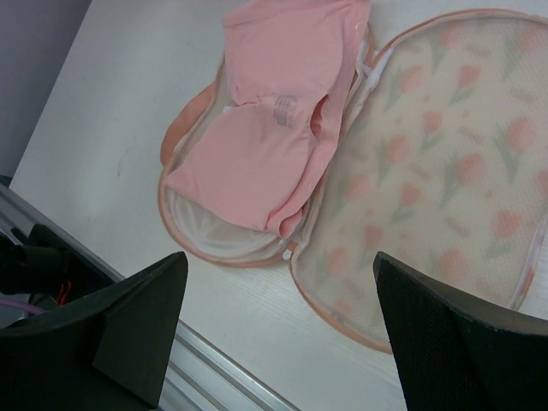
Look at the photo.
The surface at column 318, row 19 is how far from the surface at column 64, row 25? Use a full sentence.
The real-world distance between the surface at column 64, row 25 and the surface at column 318, row 19 is approximately 21.0 inches.
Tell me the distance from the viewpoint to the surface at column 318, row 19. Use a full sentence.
Measured from the camera, the surface at column 318, row 19 is 13.6 inches away.
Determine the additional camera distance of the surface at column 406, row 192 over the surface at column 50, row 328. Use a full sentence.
Relative to the camera, the surface at column 406, row 192 is deeper than the surface at column 50, row 328 by 9.2 inches.
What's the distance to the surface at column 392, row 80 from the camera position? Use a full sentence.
The surface at column 392, row 80 is at a depth of 12.9 inches.
